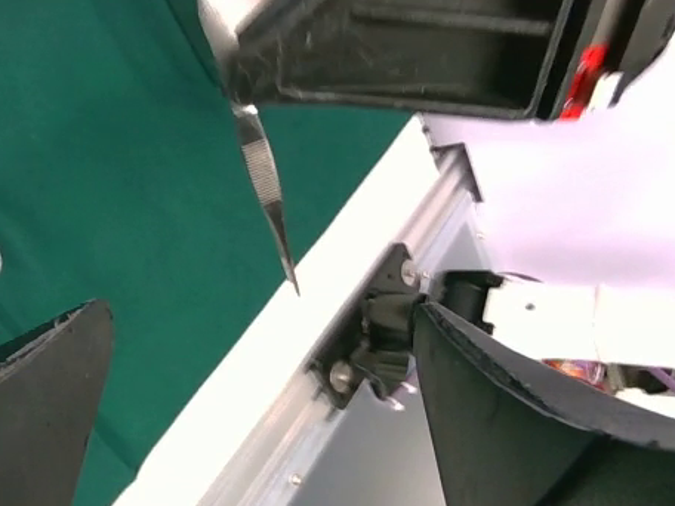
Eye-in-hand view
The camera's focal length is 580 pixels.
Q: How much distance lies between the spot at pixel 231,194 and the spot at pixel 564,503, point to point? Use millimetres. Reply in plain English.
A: They're about 425 millimeters apart.
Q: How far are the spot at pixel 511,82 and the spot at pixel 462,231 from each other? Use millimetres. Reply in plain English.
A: Approximately 664 millimeters.
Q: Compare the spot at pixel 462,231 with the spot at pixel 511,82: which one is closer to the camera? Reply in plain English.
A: The spot at pixel 511,82 is nearer.
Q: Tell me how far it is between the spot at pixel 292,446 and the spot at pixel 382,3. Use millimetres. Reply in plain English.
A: Approximately 458 millimeters.
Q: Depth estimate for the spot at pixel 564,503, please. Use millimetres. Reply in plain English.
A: 72 millimeters, roughly.
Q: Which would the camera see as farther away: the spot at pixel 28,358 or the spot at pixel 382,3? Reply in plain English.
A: The spot at pixel 382,3 is further.
